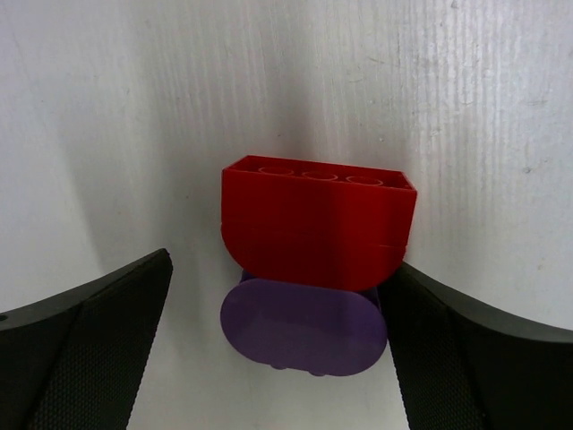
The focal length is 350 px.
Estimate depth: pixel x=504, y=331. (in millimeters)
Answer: Approx. 71 millimeters.
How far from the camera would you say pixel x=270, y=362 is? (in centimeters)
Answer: Approx. 13.5 centimeters.
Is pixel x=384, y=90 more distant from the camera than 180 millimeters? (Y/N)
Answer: N.
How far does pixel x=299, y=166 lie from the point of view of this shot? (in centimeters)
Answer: Approx. 13.9 centimeters.
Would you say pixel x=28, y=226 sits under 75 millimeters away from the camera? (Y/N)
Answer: N.
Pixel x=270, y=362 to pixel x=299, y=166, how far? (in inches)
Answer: Approx. 3.0 inches.
